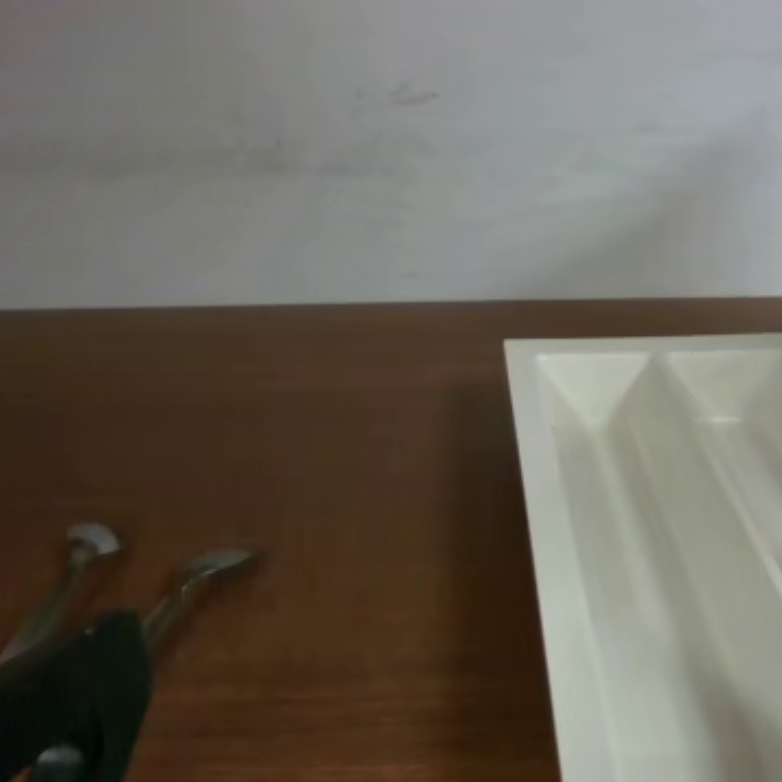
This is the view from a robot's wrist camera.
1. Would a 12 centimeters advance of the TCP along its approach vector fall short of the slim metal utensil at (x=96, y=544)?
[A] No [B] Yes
B
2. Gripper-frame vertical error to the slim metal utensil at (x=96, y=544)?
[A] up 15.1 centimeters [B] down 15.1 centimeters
B
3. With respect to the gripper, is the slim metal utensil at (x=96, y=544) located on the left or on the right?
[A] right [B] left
B
